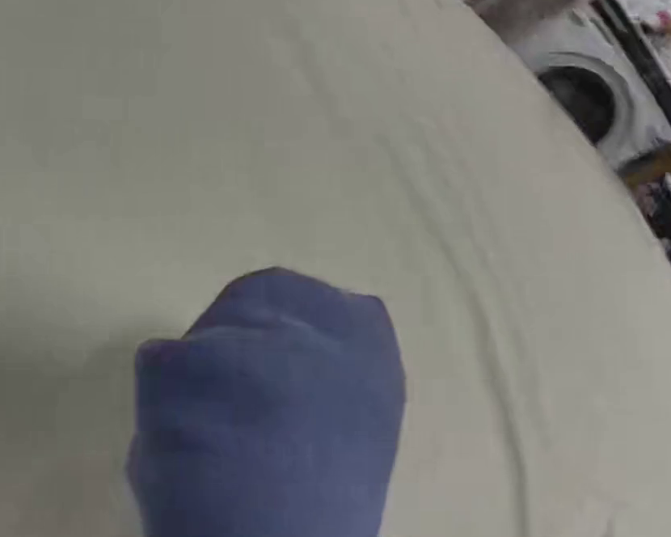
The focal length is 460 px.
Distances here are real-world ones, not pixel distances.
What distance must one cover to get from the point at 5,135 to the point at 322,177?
219mm

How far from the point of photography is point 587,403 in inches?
20.30

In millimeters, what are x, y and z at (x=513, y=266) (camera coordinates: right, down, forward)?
(198, -6, 491)

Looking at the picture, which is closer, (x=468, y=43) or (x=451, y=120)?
(x=451, y=120)

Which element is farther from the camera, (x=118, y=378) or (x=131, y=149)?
(x=131, y=149)

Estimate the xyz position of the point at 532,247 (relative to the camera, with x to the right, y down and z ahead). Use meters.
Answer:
(0.244, -0.031, 0.545)

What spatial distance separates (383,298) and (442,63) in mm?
414

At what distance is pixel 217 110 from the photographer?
30.4 cm

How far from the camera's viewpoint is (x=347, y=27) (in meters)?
0.47

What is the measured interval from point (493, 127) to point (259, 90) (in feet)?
1.30

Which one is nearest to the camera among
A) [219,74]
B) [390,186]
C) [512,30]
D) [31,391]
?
[31,391]

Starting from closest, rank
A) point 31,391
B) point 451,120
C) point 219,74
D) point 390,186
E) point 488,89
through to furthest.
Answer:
1. point 31,391
2. point 219,74
3. point 390,186
4. point 451,120
5. point 488,89

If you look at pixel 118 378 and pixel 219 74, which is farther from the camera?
pixel 219 74

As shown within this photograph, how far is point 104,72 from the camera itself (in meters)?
0.26

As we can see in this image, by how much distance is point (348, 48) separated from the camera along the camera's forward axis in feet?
1.46

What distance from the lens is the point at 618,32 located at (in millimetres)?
1136

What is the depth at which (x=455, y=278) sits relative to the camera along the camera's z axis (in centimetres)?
40.8

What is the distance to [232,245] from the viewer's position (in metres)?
0.27

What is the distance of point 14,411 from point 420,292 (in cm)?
29.7

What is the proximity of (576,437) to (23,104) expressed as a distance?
601 mm

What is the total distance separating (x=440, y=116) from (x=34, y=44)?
1.364ft

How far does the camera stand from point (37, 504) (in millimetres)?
152

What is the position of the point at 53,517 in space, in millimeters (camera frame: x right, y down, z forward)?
(-122, 108, 154)
